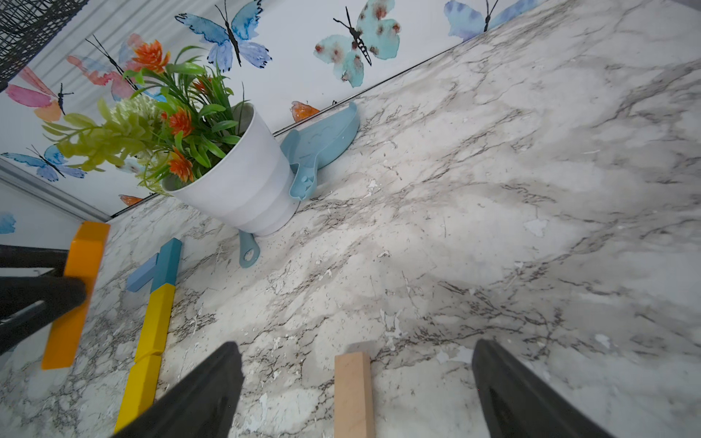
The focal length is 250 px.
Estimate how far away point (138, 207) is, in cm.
60.4
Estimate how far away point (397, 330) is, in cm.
19.7
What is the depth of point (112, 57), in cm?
41.5
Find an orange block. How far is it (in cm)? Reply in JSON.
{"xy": [88, 244], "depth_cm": 14.2}
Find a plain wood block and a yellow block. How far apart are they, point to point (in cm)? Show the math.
Plain wood block: at (354, 414), depth ≈ 16.8 cm
Yellow block: at (154, 332), depth ≈ 30.1 cm
Offset in the image plane ≈ 24.5 cm
Depth offset = 30.1 - 16.8 = 13.3 cm
Distance = sqrt(offset in the image plane^2 + depth offset^2) = sqrt(24.5^2 + 13.3^2) = 27.9 cm
